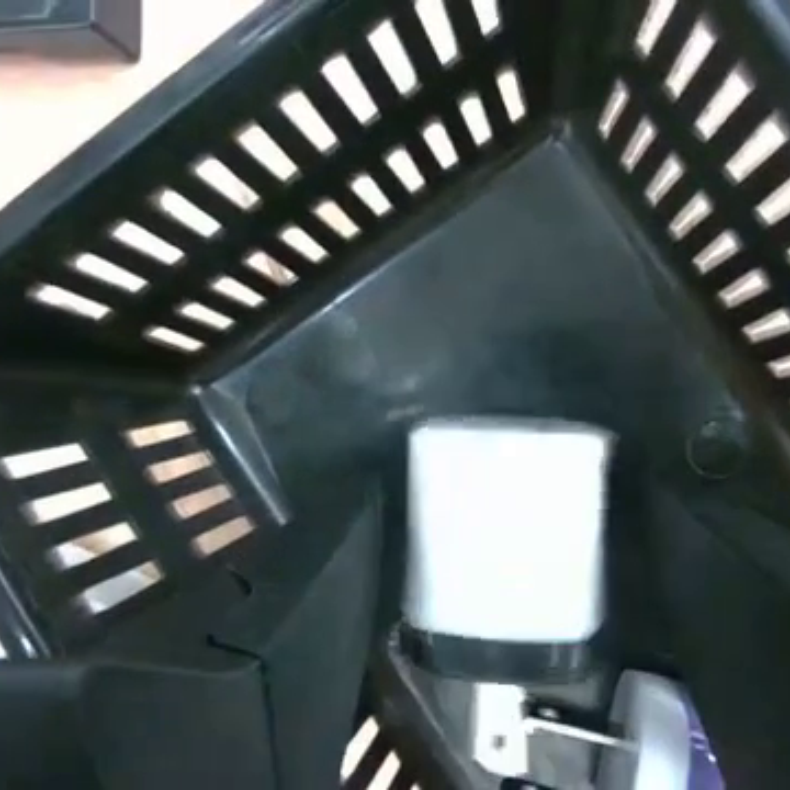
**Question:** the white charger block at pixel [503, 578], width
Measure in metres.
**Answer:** roughly 0.026 metres

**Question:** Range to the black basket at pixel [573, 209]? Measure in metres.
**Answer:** roughly 0.126 metres

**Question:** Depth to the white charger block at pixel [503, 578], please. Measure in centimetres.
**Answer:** roughly 9.7 centimetres

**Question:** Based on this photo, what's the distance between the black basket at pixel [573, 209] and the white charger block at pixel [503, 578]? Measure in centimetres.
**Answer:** roughly 6.6 centimetres

